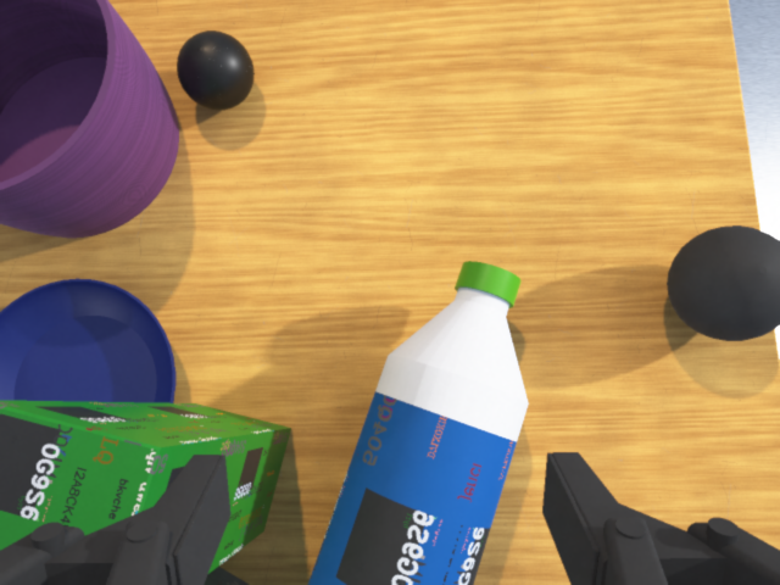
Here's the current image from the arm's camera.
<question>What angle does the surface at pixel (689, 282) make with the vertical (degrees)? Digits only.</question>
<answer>25</answer>
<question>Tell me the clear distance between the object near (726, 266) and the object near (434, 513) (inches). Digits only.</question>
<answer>3</answer>
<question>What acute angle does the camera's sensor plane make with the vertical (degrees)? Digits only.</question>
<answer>78</answer>
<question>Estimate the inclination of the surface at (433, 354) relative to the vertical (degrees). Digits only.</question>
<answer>50</answer>
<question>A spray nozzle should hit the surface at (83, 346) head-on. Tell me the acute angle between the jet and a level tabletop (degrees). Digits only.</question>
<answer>90</answer>
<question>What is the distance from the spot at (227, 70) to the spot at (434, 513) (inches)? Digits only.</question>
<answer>10</answer>
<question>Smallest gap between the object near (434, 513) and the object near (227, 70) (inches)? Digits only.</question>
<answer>6</answer>
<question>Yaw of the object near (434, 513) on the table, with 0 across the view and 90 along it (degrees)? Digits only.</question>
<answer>71</answer>
